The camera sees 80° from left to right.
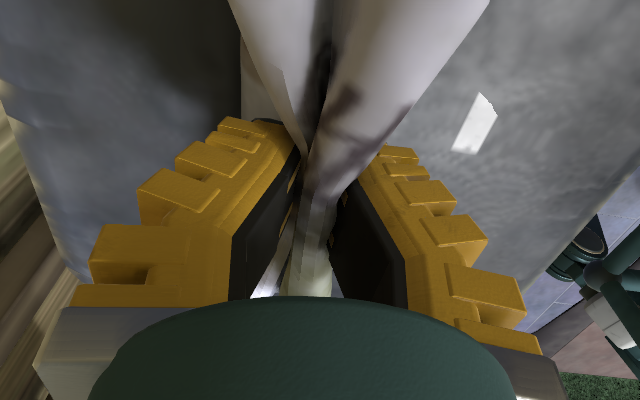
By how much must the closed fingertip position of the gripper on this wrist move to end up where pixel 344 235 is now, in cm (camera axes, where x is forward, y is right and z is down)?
(-1.4, 0.9, 1.3)

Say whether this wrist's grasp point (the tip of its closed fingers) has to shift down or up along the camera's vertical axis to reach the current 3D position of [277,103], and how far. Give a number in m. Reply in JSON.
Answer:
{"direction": "up", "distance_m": 0.021}

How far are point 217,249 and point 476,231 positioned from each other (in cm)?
5.9

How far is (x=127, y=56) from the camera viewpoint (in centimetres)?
14.1

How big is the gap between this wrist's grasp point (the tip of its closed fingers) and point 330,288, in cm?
3.8

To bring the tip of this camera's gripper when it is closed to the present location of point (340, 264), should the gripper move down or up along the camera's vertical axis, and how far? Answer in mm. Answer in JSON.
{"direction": "down", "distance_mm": 22}

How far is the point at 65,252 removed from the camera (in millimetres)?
218

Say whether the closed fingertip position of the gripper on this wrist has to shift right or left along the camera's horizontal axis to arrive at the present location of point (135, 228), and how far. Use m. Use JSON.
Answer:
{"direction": "left", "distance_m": 0.032}

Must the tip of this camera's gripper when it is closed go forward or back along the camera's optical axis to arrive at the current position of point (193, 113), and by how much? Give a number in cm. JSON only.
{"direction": "forward", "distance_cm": 3.7}

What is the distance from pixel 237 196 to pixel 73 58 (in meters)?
0.106

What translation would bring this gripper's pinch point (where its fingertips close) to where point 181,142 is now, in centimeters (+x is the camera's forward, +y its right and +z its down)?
(4.6, -5.7, -2.1)

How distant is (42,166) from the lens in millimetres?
176

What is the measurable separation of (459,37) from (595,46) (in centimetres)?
9.6

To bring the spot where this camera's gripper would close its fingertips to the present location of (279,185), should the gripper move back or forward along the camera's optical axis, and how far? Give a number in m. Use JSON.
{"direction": "back", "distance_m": 0.025}

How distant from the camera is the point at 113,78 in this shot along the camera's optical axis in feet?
0.479

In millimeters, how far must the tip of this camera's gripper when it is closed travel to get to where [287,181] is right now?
23

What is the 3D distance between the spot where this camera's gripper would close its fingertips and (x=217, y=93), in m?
0.062

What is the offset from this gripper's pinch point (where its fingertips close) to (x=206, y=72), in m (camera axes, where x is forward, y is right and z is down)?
(0.026, -0.040, -0.045)

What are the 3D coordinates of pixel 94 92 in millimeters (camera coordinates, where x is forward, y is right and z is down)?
(150, -89, -42)

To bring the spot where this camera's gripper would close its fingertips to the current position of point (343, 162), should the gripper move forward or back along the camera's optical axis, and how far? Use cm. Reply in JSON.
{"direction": "back", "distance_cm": 2.7}
